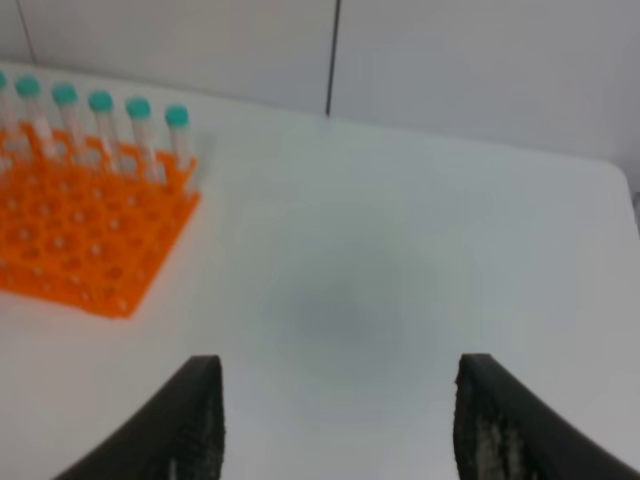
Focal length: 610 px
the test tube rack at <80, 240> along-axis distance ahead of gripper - 15.2 inches
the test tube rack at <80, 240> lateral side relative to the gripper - left
